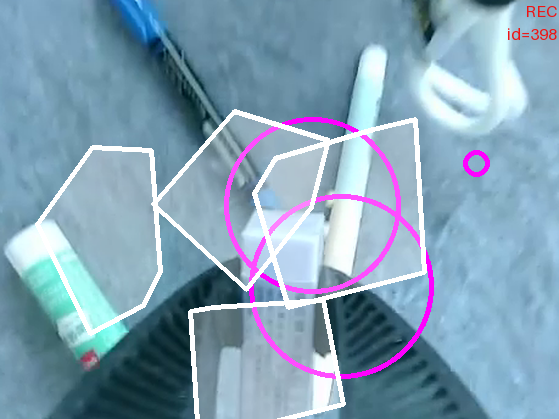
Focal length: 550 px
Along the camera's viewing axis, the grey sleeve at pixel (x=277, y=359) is 12.3 cm out.
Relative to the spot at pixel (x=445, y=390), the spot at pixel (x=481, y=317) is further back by 13.2 cm.
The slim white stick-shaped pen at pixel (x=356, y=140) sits 22.1 cm from the camera.
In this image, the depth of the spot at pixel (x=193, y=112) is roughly 22.5 cm.
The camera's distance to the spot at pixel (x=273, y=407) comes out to 12.7 cm.
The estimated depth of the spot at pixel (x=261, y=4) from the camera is 23.3 cm.
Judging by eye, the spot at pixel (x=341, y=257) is 21.5 cm from the camera.
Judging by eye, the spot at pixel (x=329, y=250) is 21.6 cm from the camera.
